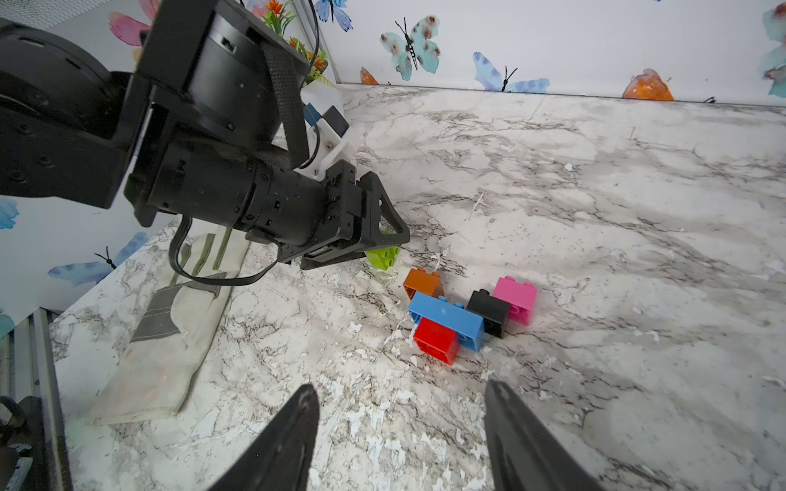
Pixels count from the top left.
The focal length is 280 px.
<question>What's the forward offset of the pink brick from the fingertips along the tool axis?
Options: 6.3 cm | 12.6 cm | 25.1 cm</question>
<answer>12.6 cm</answer>
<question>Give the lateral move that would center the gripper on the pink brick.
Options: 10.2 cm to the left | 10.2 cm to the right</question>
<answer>10.2 cm to the right</answer>
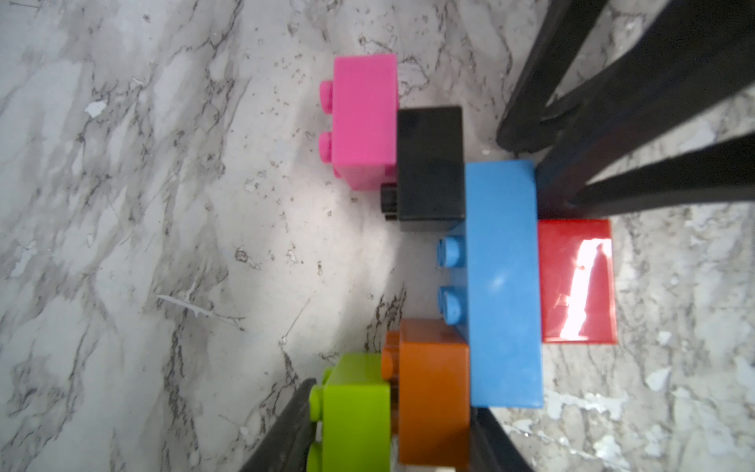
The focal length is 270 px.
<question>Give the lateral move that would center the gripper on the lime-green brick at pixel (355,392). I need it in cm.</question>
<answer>0.7 cm to the left</answer>
